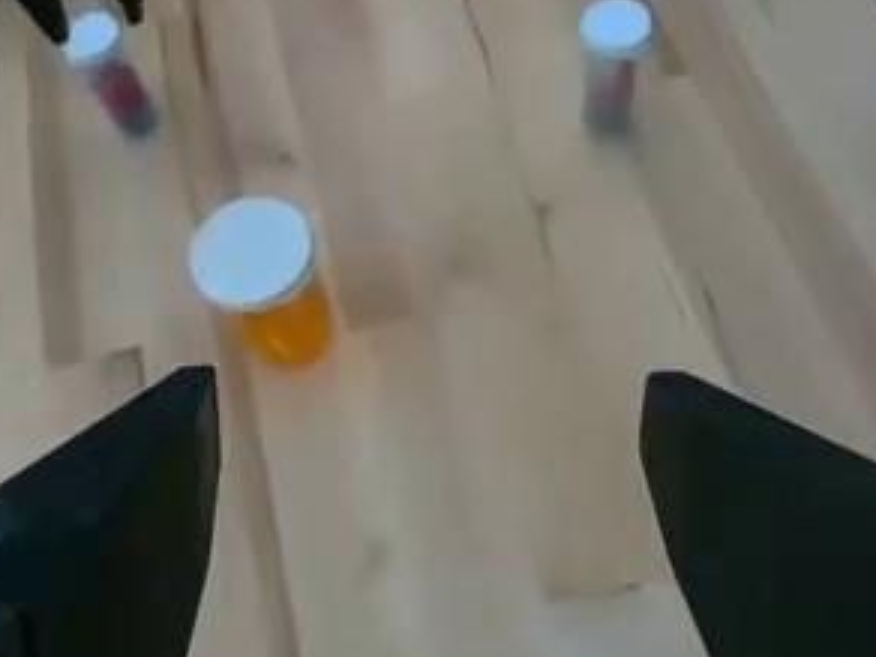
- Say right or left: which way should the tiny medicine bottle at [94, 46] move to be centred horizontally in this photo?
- right
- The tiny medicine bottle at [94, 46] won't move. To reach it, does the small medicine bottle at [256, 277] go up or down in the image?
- up
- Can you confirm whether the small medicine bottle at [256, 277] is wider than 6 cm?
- no
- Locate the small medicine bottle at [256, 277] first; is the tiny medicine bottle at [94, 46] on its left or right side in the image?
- left
